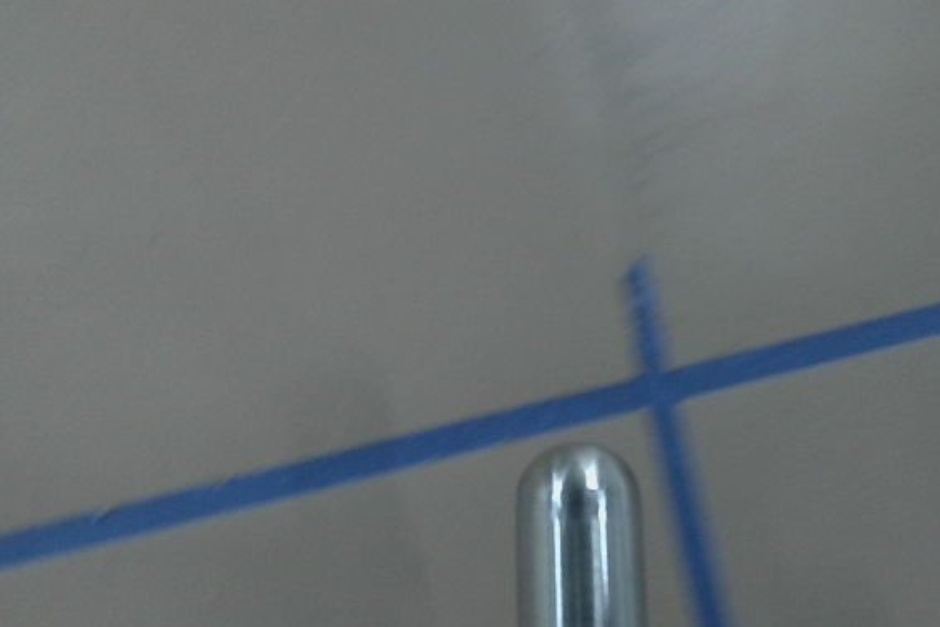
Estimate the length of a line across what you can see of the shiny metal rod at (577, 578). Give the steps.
Real span ≈ 2.1 cm
Endpoints: (519, 580), (642, 577)
Span in pixels = √((642 - 519)² + (580 - 577)²) = 123 px
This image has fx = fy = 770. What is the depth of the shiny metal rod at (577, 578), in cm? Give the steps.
Distance from the camera = focal length × real span / span in pixels = 770 × 2.1 / 123 = 13.1 cm
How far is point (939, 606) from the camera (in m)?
0.23
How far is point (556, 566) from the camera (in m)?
0.13
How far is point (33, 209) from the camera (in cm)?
24.3
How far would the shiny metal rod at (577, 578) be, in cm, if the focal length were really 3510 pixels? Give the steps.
Distance from the camera = focal length × real span / span in pixels = 3510 × 2.1 / 123 = 59.9 cm
